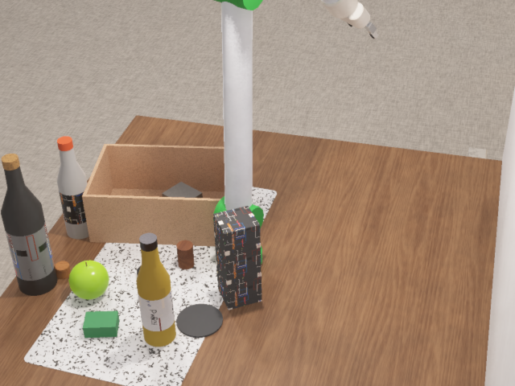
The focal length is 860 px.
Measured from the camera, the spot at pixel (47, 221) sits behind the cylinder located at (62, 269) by 4.5 ft.
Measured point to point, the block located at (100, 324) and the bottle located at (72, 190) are 1.0 ft apart.
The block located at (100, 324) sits 5.2 ft from the camera.
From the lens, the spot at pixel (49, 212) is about 10.3 ft away.
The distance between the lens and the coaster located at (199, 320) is 5.3 ft.
